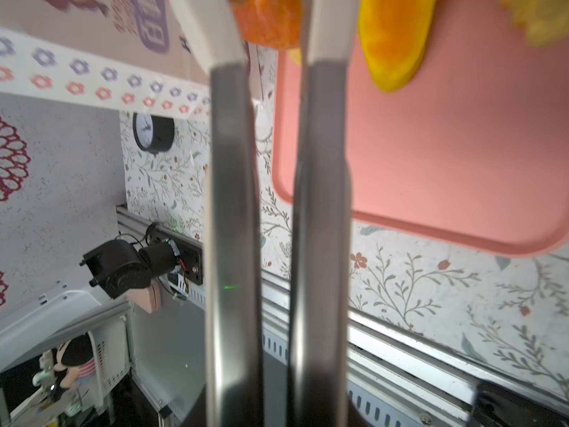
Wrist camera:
depth at point (166, 114) ... 281 millimetres.
distance between point (279, 301) and point (190, 296) ... 243 millimetres.
point (190, 296) distance to camera ... 504 millimetres.
depth to point (279, 301) ... 361 millimetres.
greater camera distance (point (89, 280), point (139, 43)) ... Point (89, 280).
